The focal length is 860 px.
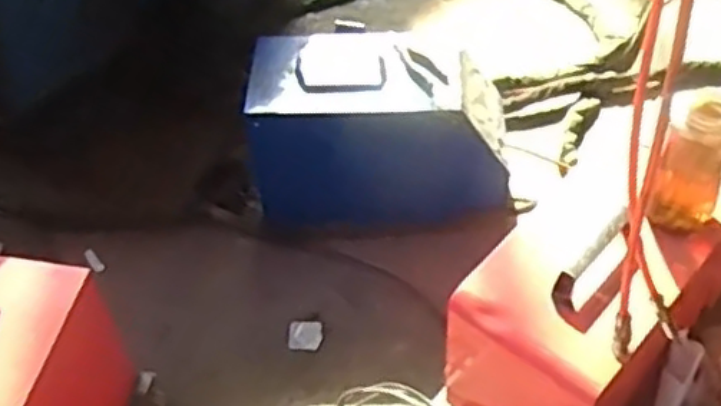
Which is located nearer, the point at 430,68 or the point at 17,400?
the point at 17,400

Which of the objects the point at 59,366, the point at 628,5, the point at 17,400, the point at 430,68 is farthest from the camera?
the point at 628,5

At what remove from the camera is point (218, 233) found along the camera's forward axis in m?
1.858

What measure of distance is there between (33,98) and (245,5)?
0.617 meters

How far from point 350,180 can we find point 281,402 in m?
0.446

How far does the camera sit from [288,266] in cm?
183.9

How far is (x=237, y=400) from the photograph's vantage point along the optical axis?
5.504 feet

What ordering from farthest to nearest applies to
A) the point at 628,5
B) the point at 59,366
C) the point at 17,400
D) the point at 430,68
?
the point at 628,5 → the point at 430,68 → the point at 59,366 → the point at 17,400

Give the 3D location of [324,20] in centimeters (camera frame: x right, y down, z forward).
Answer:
(-9.4, -47.8, 223.9)

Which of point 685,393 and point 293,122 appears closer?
point 685,393

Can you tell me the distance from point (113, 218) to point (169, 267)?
58.1 centimetres

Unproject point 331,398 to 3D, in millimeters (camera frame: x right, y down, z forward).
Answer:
(-54, 368, 1682)

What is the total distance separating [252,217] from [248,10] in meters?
0.698

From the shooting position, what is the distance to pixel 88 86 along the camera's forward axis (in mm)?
2085

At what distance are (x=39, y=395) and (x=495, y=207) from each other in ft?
2.965

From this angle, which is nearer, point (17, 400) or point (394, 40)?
point (17, 400)

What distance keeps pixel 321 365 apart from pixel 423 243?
31.4 cm

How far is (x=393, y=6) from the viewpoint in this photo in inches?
90.39

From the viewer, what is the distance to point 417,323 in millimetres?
1729

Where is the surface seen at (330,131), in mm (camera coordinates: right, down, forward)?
(-60, -142, 1703)

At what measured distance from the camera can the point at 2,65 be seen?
1.903 meters

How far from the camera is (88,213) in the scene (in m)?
2.247

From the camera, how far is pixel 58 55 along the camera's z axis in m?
1.971
